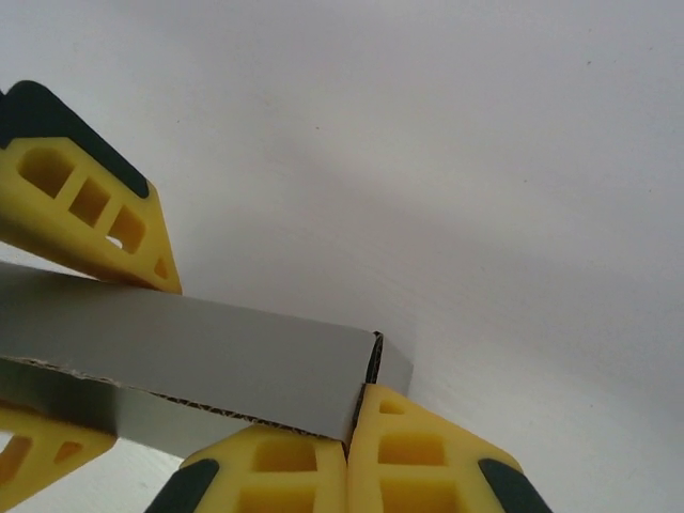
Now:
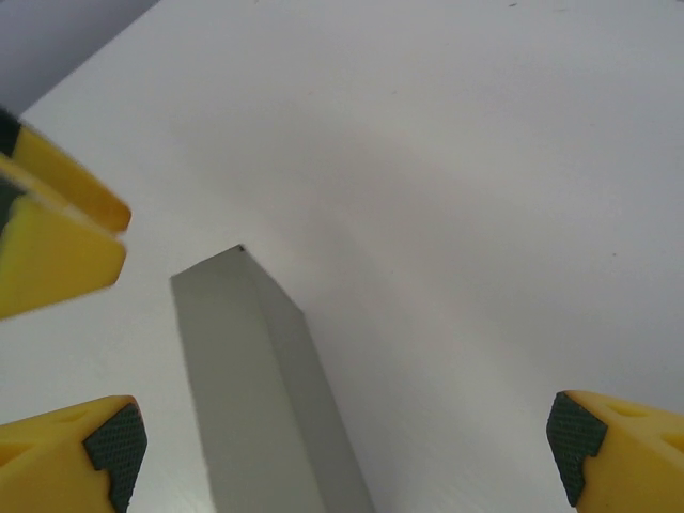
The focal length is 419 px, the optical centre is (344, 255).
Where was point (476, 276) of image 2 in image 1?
[415, 113]
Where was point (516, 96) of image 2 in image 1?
out of view
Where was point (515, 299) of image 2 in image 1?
[465, 134]
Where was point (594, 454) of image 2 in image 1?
on the gripper
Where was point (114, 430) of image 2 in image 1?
on the gripper
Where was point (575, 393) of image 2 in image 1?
on the gripper
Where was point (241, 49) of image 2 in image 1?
out of view
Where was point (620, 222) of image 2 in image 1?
[591, 17]
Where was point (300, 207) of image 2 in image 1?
[194, 64]
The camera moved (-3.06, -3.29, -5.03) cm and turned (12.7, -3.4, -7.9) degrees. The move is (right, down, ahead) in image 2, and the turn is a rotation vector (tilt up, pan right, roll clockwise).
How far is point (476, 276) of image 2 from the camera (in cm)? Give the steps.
Match in image 1: (415, 113)
Lens distortion: small
Corrected for the turn = (415, 113) rotated by (-12.7, 3.4, 7.9) degrees = (449, 222)
Parallax in y = 222 - 276 = -54 px
Pixels from centre = 222 - 255 = -33 px
Depth = (focal length × move down - pixels from centre × move ahead) / parallax = (419 × (-3.29) - (-33) × (-5.03)) / (-54) = (-1378.51 - 165.99) / (-54) = -1544.5 / (-54) = 28.6 cm
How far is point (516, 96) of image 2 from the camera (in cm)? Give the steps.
Match in image 1: out of view, so can't triangulate
Estimated depth ≈ 34.6 cm
